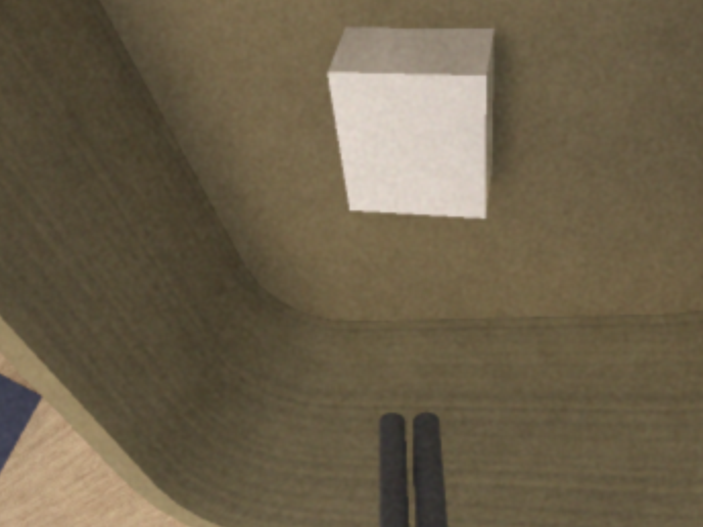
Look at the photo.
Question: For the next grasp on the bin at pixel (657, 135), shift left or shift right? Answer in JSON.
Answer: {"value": "right"}

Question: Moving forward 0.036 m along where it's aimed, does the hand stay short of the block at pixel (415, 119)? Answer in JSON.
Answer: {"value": true}

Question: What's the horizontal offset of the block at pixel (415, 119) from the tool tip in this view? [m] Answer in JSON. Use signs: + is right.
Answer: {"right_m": 0.004}

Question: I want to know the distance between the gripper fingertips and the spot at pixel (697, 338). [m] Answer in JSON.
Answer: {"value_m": 0.128}

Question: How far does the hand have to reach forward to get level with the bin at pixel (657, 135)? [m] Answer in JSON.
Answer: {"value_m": 0.087}

